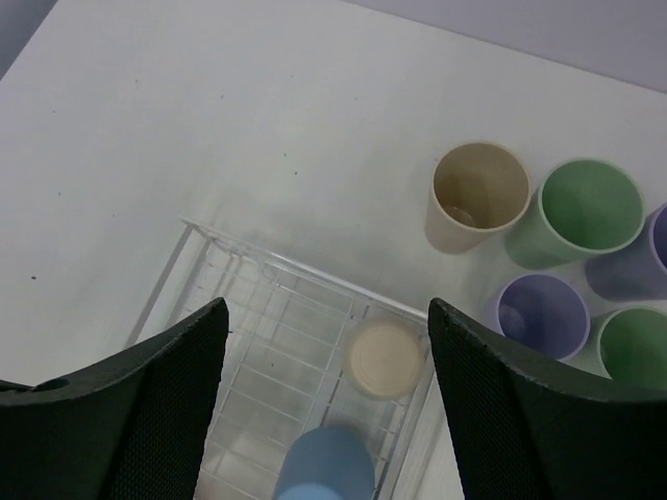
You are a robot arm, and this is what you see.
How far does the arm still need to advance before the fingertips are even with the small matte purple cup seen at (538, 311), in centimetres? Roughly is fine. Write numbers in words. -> Fourteen centimetres
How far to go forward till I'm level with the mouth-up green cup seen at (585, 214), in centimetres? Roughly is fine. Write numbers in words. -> Twenty-one centimetres
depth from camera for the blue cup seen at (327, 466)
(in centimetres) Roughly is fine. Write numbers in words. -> Thirty centimetres
